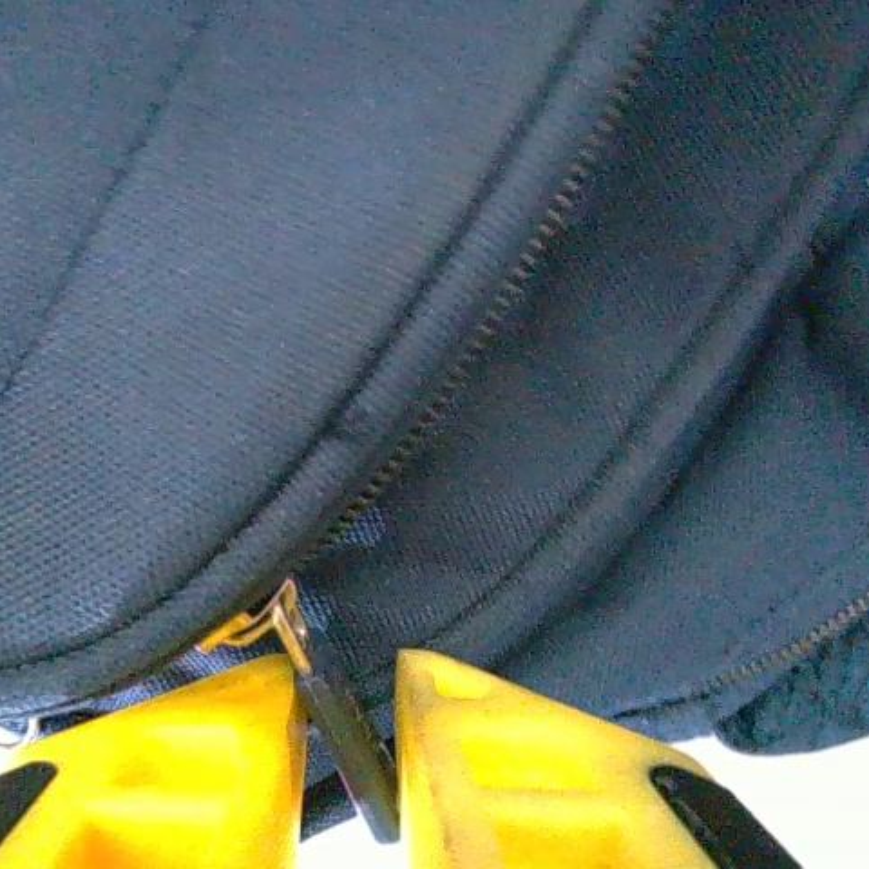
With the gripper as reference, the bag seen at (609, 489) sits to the right.
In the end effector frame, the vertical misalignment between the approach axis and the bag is 2.1 centimeters up.
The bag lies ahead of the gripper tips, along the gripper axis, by 1.7 centimeters.
